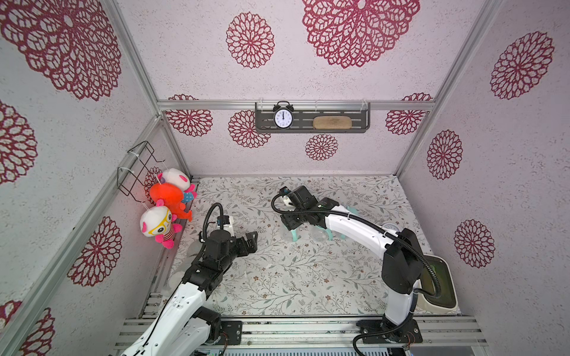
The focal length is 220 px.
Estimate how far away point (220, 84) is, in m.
0.90
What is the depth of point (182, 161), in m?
1.17
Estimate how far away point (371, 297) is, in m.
0.83
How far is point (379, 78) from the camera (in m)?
0.88
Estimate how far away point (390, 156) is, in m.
1.19
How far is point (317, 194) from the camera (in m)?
1.17
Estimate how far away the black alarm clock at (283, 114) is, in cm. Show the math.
Actual span ~ 12.6 cm
Edge pixels: (283, 100), (283, 129)
Apparent span = 129 - 100 = 29 px
Distance = focal length * actual span / apparent span = 220 * 12.6 / 29 = 95.6 cm
